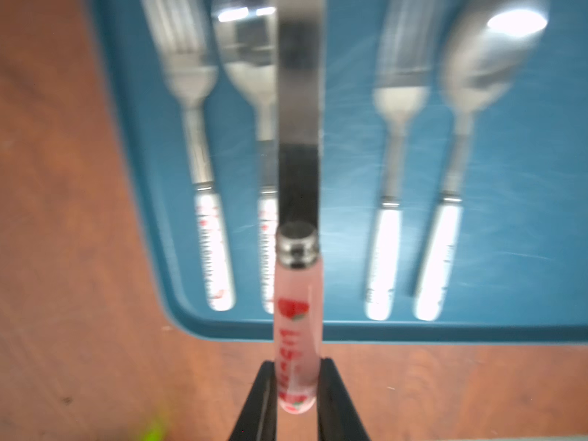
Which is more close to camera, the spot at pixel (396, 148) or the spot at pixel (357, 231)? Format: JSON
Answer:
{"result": "spot at pixel (396, 148)"}
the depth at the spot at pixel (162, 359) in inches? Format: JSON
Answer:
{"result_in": 8.7}
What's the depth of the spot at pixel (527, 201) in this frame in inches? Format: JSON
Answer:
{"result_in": 6.0}
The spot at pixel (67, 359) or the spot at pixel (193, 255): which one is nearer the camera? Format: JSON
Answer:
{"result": "spot at pixel (193, 255)"}
